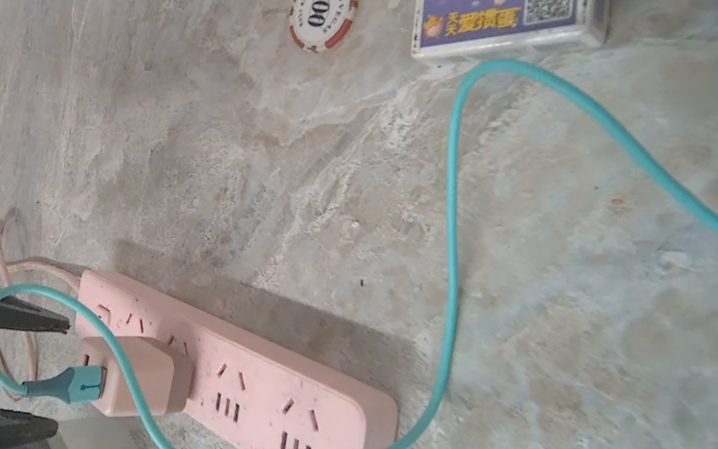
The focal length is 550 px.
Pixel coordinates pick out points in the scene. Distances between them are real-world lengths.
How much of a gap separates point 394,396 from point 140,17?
0.300 m

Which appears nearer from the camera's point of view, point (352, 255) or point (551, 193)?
point (551, 193)

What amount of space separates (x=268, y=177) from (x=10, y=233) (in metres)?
0.362

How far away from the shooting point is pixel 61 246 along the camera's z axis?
430 millimetres

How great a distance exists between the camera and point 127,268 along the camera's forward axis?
1.219 feet

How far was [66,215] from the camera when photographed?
16.86 inches

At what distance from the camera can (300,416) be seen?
245 millimetres

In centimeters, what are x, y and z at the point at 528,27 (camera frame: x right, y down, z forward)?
(5.4, -6.3, 21.0)

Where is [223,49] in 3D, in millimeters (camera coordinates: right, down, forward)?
(-82, -99, 324)

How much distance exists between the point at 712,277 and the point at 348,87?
147 mm

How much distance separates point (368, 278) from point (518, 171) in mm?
75

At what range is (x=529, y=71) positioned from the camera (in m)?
0.226

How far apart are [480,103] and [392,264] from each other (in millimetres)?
71

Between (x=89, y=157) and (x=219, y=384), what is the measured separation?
0.775 feet

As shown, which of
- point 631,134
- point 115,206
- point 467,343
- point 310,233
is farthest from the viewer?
point 115,206

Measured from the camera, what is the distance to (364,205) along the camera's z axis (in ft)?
0.870

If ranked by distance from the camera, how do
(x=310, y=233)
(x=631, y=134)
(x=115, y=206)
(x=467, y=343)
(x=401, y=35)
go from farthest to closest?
(x=115, y=206) → (x=310, y=233) → (x=401, y=35) → (x=467, y=343) → (x=631, y=134)

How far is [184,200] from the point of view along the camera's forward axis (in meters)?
0.339

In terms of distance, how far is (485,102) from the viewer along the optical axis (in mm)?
238

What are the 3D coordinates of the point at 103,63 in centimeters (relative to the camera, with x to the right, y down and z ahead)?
(-20.4, -12.1, 40.5)

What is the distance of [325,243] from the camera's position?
27.7cm

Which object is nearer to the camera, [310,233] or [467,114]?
[467,114]

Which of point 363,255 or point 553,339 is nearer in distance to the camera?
point 553,339
